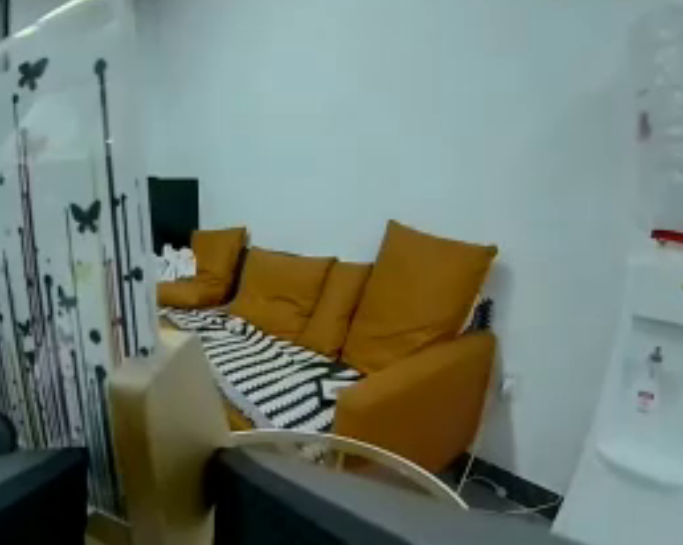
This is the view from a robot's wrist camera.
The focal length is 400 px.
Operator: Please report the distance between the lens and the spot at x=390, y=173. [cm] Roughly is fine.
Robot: 142 cm
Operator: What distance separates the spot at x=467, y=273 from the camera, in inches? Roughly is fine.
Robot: 47 in
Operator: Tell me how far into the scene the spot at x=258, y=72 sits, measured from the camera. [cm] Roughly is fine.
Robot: 175 cm
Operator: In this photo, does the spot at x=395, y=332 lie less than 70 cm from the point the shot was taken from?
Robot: no
